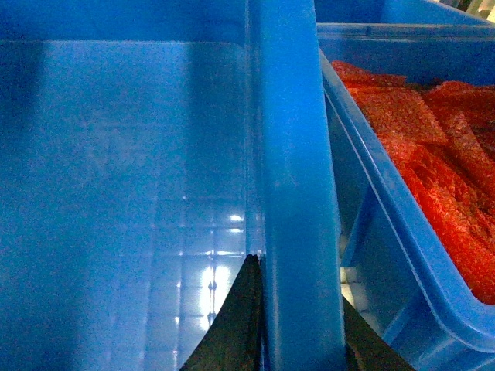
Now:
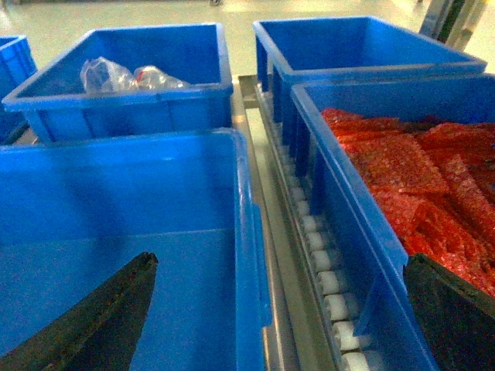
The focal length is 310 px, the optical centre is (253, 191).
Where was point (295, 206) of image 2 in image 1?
hidden
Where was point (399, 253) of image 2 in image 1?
[387, 166]
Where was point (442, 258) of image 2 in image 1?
[432, 191]
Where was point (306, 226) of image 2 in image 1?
hidden
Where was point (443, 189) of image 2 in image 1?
[442, 141]
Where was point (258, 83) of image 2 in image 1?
hidden
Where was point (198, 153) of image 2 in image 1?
hidden
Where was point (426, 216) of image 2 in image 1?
[422, 161]
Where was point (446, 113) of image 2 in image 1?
[455, 78]
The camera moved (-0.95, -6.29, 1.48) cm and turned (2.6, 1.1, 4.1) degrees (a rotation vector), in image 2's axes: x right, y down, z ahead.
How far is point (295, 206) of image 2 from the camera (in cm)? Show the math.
Same point in image 1: hidden, so can't triangulate
Depth ≈ 53.0 cm
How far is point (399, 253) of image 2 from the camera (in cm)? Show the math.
Same point in image 1: (387, 166)
Lens distortion: small
With the camera's turn undone = (387, 166) rotated by (-2.6, -1.1, -4.1) degrees = (378, 171)
Shift in y = 171 - 253 = -82 px
Pixels from centre = 171 - 191 = -20 px
Depth = (focal length × move down - pixels from centre × move ahead) / shift = (310 × (-6.29) - (-20) × 1.48) / (-82) = (-1949.9 - (-29.6)) / (-82) = -1920.3 / (-82) = 23.4 cm
